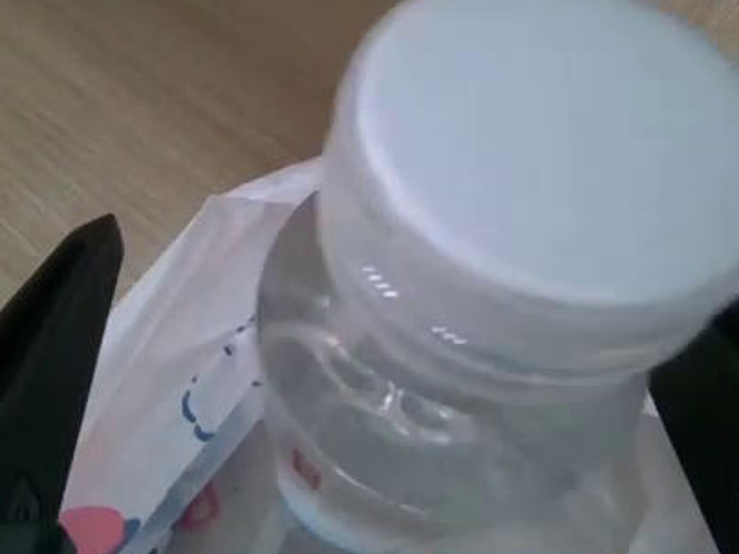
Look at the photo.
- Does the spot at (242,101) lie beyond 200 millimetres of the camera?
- yes
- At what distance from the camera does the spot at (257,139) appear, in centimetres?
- approx. 27.1 centimetres
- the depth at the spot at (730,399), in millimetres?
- approx. 87 millimetres
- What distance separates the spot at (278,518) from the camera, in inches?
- approx. 7.9 inches
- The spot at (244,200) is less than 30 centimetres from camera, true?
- yes
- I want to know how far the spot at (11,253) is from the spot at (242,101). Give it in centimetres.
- approx. 12.5 centimetres
